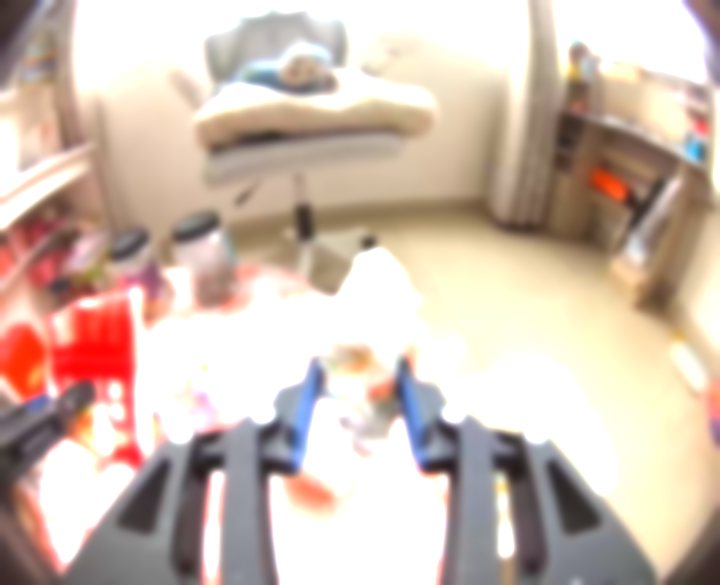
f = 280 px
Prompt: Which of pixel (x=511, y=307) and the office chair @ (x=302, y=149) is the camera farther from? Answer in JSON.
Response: {"value": "pixel (x=511, y=307)"}

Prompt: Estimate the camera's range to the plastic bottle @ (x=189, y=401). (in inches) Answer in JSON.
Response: {"value_in": 10.3}

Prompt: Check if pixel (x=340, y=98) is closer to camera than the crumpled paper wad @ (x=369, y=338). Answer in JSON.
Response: {"value": false}

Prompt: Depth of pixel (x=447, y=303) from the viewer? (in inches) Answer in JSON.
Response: {"value_in": 33.4}

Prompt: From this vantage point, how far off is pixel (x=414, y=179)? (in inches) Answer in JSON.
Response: {"value_in": 51.2}

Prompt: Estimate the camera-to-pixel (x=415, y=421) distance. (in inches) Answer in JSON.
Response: {"value_in": 3.0}

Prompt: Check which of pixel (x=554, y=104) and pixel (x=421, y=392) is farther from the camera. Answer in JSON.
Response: {"value": "pixel (x=554, y=104)"}

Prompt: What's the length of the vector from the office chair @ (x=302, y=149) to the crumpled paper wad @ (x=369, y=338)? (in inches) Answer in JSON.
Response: {"value_in": 19.0}

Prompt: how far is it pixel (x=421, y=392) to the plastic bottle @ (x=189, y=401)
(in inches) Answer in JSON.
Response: {"value_in": 11.5}

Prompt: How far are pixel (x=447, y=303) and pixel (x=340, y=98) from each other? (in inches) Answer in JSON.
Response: {"value_in": 25.9}

